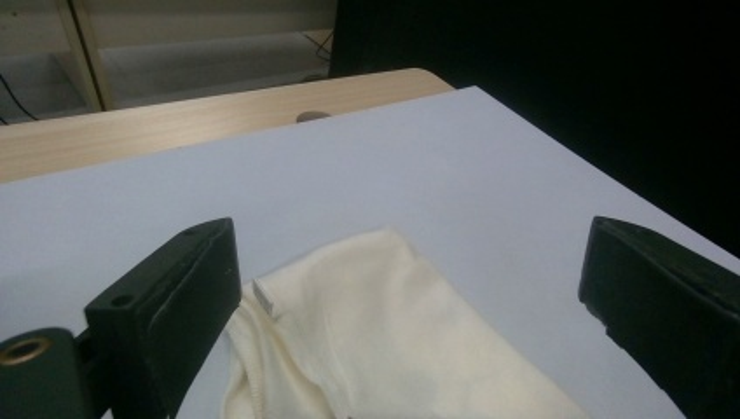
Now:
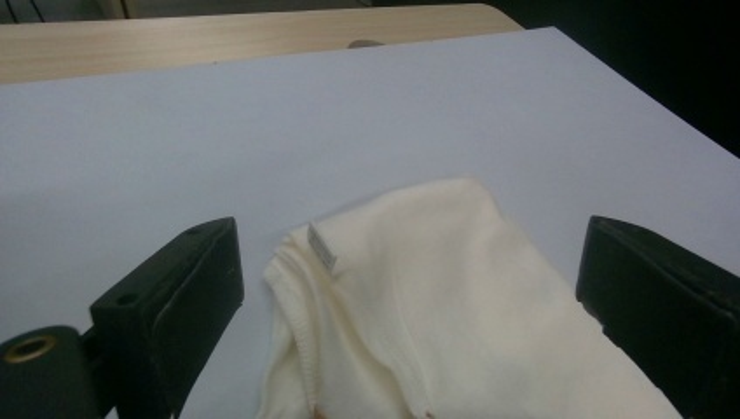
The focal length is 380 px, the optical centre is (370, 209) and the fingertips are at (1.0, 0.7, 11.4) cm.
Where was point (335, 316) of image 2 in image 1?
[276, 349]
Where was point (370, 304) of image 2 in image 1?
[304, 338]
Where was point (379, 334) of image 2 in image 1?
[312, 360]
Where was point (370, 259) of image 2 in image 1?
[304, 302]
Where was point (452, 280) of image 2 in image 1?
[374, 312]
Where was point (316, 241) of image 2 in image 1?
[258, 293]
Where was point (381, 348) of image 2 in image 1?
[312, 371]
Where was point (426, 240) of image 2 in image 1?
[351, 282]
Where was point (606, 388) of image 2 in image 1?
[499, 389]
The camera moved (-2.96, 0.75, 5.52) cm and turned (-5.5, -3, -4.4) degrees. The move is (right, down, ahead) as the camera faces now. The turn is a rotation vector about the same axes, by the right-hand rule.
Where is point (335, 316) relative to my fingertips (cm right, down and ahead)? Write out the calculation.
Same point in image 1: (276, 349)
Lens distortion: small
Without the rotation = (276, 349) rotated by (5.5, 3, 4.4) degrees = (291, 301)
Shift in x = 291 - 335 = -44 px
Pixels from centre = 291 - 370 = -79 px
Depth = (focal length * move right - pixels from centre * move ahead) / shift = (380 * (-2.96) - (-79) * 5.52) / (-44) = (-1124.8 - (-436.08)) / (-44) = -688.72 / (-44) = 15.7 cm
Right of the camera = (x - centre x) * depth / focal length = (335 - 370) * 15.7 / 380 = -1.4 cm
Down from the camera = (y - centre y) * depth / focal length = (316 - 209) * 15.7 / 380 = 4.4 cm
Offset = (right, down, depth) - fingertips = (-1.4, 4.4, 15.7) - (1.0, 0.7, 11.4) = (-2.4, 3.7, 4.3) cm
Is that point where the fingertips would close? no
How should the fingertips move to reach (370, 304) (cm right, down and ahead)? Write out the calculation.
Same point in image 1: (304, 338)
Lens distortion: small
Without the rotation = (304, 338) rotated by (5.5, 3, 4.4) degrees = (318, 293)
Shift in x = 318 - 370 = -52 px
Pixels from centre = 318 - 370 = -52 px
Depth = (focal length * move right - pixels from centre * move ahead) / shift = (380 * (-2.96) - (-52) * 5.52) / (-52) = (-1124.8 - (-287.04)) / (-52) = -837.76 / (-52) = 16.1 cm
Right of the camera = (x - centre x) * depth / focal length = (370 - 370) * 16.1 / 380 = 0.0 cm
Down from the camera = (y - centre y) * depth / focal length = (304 - 209) * 16.1 / 380 = 4.0 cm
Offset = (right, down, depth) - fingertips = (0.0, 4.0, 16.1) - (1.0, 0.7, 11.4) = (-1.0, 3.3, 4.7) cm
Is that point where the fingertips would close? no
